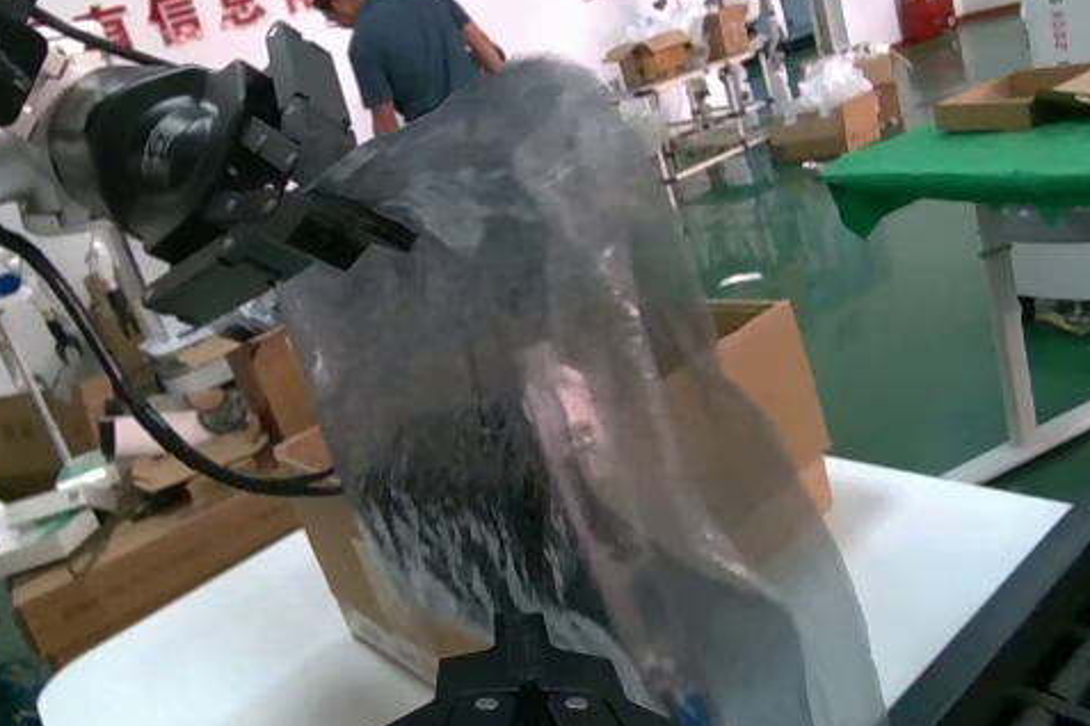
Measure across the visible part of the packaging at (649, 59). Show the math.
Actual size ~ 41.9 cm
Opposite edges: (620, 69), (693, 45)
Size in pixels = sqrt((693 - 620)**2 + (69 - 45)**2) = 77 px
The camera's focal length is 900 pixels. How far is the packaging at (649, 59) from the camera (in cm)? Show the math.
Depth = focal length * actual size / size in pixels = 900 * 41.9 / 77 = 489.7 cm
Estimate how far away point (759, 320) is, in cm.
59.7
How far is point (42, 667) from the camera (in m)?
2.26
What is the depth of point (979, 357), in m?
2.29
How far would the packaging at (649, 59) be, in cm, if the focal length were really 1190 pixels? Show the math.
Depth = focal length * actual size / size in pixels = 1190 * 41.9 / 77 = 647.5 cm
